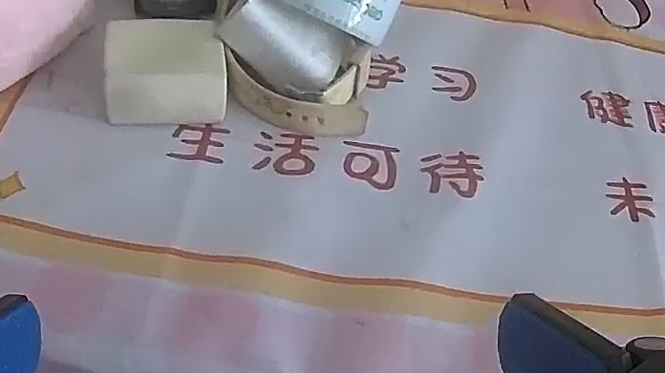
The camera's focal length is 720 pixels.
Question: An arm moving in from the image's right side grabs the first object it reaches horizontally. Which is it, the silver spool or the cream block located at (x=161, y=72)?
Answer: the silver spool

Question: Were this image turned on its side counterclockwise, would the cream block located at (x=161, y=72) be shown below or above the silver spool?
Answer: below

